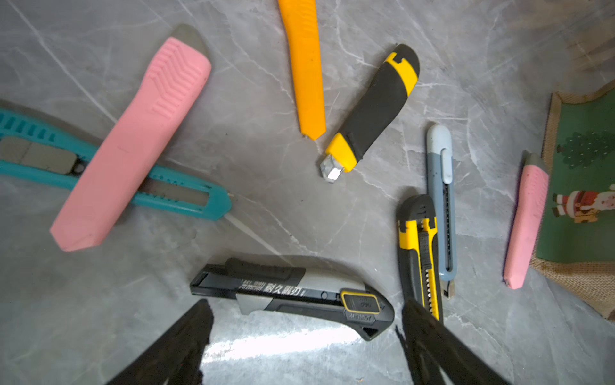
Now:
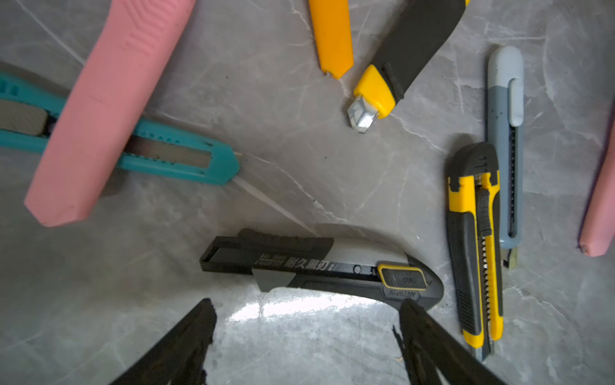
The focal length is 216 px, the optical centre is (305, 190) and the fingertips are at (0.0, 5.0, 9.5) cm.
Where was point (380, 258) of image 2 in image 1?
[343, 285]
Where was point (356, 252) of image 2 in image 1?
[324, 280]
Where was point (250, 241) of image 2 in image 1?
[235, 269]
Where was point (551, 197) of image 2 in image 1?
[479, 239]
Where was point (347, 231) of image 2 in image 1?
[317, 262]
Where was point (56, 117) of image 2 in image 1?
[84, 160]
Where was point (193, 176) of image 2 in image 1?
[192, 212]
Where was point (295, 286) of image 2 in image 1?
[271, 310]
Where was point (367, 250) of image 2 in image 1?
[332, 278]
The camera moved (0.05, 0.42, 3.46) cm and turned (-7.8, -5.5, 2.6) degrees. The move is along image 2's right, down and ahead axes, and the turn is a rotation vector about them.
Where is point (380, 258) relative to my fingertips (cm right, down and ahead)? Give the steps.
Match in image 1: (343, 285)
Lens distortion: small
With the camera's turn undone = (343, 285) rotated by (7.8, 5.5, -2.6) degrees = (366, 251)
Shift in x = 366 - 380 = -14 px
Pixels from centre = 366 - 305 = 61 px
Depth = (focal length * move right - pixels from centre * move ahead) / shift = (216 * 0.05 - 61 * 3.46) / (-14) = (10.8 - 211.06) / (-14) = -200.26 / (-14) = 14.3 cm
Right of the camera ~ 4.9 cm
Down from the camera ~ 4.2 cm
Offset = (right, down, depth) - fingertips = (4.9, 4.2, 14.3) - (0.0, 5.0, 9.5) = (4.9, -0.8, 4.8) cm
Between the fingers? no
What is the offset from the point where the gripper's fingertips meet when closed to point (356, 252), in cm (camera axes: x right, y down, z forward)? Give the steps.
Match in image 1: (324, 280)
Lens distortion: small
With the camera's turn undone = (324, 280) rotated by (7.8, 5.5, -2.6) degrees = (347, 247)
Shift in x = 347 - 356 = -9 px, too small to triangulate
Depth by eye ~ 13.7 cm
Right of the camera ~ 3.2 cm
Down from the camera ~ 3.7 cm
Offset = (right, down, depth) - fingertips = (3.2, 3.7, 13.7) - (0.0, 5.0, 9.5) = (3.2, -1.3, 4.2) cm
Between the fingers? no
